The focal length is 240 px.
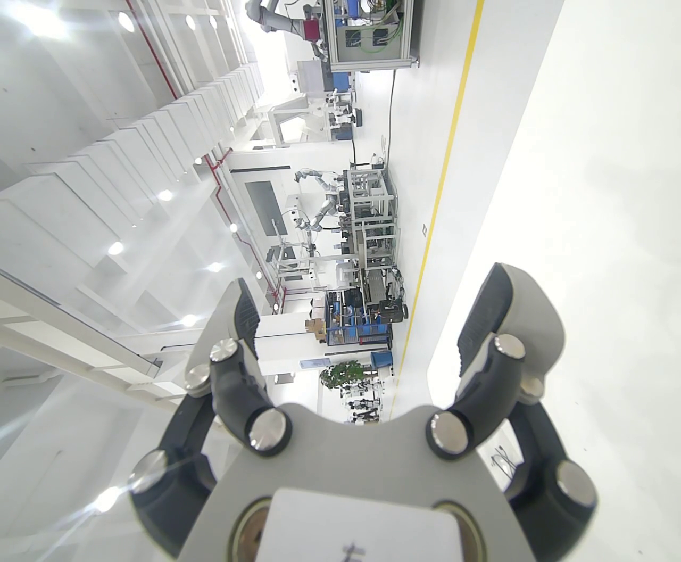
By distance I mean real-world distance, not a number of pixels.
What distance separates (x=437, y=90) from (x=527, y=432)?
2733mm

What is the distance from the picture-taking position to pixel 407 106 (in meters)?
3.07

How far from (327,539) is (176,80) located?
21.663 ft

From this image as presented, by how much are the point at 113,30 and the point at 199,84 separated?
138.0 centimetres

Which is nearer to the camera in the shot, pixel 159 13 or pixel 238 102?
pixel 159 13

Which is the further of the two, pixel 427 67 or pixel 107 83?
pixel 107 83

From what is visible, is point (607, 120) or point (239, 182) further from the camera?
point (239, 182)

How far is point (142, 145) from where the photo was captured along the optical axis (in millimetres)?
3495

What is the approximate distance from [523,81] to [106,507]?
7.84m

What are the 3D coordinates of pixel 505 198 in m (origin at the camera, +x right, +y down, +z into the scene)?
(0.197, -0.087, 0.322)

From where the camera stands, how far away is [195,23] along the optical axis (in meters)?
4.71

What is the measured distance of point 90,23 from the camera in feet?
10.77

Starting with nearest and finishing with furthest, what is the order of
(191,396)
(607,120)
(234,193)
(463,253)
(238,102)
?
(191,396) < (607,120) < (463,253) < (238,102) < (234,193)

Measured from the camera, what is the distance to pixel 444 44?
1.97 metres

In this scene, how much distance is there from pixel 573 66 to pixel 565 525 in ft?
1.04

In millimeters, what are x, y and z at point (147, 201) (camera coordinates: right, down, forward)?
(-3277, -937, 3638)

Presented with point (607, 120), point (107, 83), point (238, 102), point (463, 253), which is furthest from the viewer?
point (238, 102)

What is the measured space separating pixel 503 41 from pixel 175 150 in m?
4.82

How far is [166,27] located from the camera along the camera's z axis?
13.301 ft

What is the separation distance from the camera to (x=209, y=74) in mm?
5045

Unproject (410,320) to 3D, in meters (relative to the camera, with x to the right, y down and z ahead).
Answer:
(0.818, 0.955, 3.929)

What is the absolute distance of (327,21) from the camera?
2.31 meters

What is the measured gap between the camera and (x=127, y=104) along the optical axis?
383.1 cm
